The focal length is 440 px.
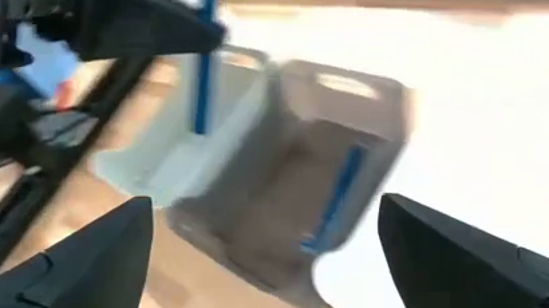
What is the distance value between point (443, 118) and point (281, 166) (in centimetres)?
16.7

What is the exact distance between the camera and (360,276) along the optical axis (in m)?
0.299

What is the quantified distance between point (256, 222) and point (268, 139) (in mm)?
85

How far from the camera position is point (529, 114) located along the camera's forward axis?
12.51 inches

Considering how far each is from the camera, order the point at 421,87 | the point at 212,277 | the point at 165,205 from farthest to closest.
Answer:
the point at 421,87 → the point at 212,277 → the point at 165,205

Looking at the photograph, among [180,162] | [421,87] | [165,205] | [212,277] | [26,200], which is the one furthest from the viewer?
[26,200]

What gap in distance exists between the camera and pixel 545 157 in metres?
0.308

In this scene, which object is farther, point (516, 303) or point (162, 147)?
point (162, 147)

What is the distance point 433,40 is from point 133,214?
454 millimetres

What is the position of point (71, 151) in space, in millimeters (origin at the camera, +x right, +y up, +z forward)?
(-285, 3, 587)

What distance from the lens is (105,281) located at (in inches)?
2.90

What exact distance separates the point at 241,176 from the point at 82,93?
1.246 feet

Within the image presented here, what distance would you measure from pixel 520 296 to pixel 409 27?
477mm

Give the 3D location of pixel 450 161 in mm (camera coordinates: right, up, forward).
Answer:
(131, -5, 341)

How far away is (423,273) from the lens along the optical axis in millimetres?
91

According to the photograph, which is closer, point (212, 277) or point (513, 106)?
point (513, 106)

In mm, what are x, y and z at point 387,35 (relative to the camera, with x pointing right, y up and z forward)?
(127, 135, 507)

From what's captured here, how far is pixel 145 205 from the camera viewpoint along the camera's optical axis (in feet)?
0.323

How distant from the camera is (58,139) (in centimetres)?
58.5

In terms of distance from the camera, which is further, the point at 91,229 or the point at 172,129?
the point at 172,129

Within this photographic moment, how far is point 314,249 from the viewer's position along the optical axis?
0.385m

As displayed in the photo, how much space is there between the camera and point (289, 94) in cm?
44.8

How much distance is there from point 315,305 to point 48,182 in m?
0.413
